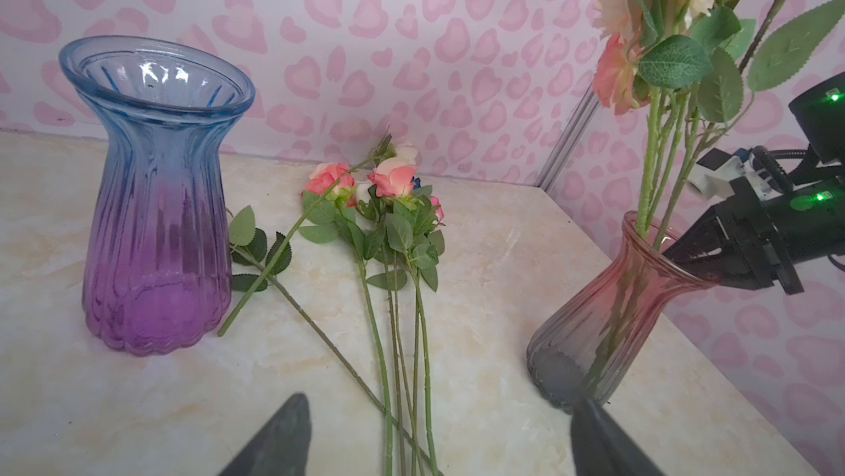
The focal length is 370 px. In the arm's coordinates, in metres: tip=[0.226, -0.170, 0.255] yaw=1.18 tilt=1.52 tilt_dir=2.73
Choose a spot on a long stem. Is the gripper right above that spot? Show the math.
Long stem: at (240, 307)
Going straight down, the gripper lands: below the picture
Error right in the picture ~ -0.110 m
Error up in the picture ~ 0.207 m
Picture right, in the arm's axes = (cos(yaw), sin(yaw)) = (cos(1.18), sin(1.18)) = (0.381, 0.925)
Picture up, in the arm's axes = (-sin(yaw), cos(yaw)) = (-0.925, 0.381)
Move = error right * picture right + error up * picture up = -0.110 * (0.381, 0.925) + 0.207 * (-0.925, 0.381) = (-0.233, -0.023) m
New position = tip + move = (0.226, -0.170) + (-0.233, -0.023) = (-0.007, -0.193) m
Distance to move = sqrt((-0.233)**2 + (-0.023)**2) = 0.234 m
Lined up (within 0.02 m)? 0.234 >= 0.02, so no
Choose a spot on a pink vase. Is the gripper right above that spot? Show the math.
Pink vase: at (585, 346)
Going straight down, the gripper lands: below the picture
Error right in the picture ~ 0.236 m
Error up in the picture ~ 0.213 m
Picture right, in the arm's axes = (cos(yaw), sin(yaw)) = (cos(1.18), sin(1.18)) = (0.381, 0.925)
Picture up, in the arm's axes = (-sin(yaw), cos(yaw)) = (-0.925, 0.381)
Move = error right * picture right + error up * picture up = 0.236 * (0.381, 0.925) + 0.213 * (-0.925, 0.381) = (-0.107, 0.299) m
New position = tip + move = (0.226, -0.170) + (-0.107, 0.299) = (0.119, 0.129) m
Distance to move = sqrt((-0.107)**2 + 0.299**2) = 0.318 m
Lined up (within 0.02 m)? 0.318 >= 0.02, so no
